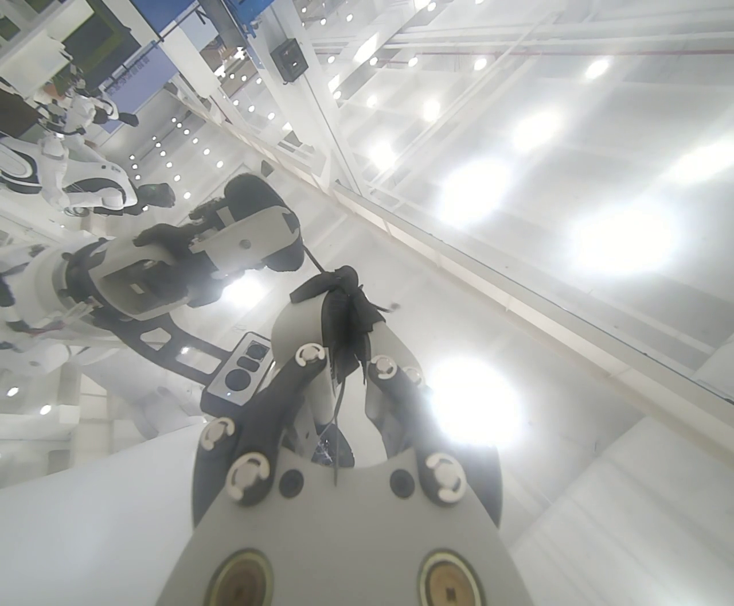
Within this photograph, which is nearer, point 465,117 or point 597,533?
point 597,533

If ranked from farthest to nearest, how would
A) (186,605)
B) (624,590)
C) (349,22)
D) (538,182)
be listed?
1. (349,22)
2. (538,182)
3. (624,590)
4. (186,605)

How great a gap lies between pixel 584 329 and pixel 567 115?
2.751m

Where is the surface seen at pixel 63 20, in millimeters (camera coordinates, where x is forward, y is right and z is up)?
(1397, -1586, 1532)

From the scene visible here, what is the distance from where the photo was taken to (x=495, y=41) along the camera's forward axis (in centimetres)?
400.6

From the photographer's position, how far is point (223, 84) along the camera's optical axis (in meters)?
5.121

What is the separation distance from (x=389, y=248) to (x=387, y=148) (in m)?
2.092

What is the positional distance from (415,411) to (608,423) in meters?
4.003

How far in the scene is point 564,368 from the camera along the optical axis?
3033mm

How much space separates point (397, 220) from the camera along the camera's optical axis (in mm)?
4229

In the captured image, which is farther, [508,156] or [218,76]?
[218,76]

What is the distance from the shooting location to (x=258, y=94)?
5506 millimetres

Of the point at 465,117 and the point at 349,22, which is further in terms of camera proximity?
the point at 349,22

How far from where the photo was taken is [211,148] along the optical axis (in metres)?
5.974

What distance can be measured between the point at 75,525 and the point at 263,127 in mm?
7042

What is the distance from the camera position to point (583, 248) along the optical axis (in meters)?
2.864

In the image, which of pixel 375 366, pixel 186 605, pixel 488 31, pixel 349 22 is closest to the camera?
pixel 186 605

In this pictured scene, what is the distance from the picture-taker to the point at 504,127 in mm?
3707

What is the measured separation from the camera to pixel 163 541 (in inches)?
12.48

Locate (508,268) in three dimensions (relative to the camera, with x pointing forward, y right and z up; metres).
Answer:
(3.245, 1.968, 0.405)

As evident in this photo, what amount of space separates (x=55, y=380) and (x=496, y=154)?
24.762ft

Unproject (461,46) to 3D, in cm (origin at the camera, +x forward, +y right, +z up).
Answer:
(430.8, 182.0, 428.1)

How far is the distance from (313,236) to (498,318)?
3.708 metres
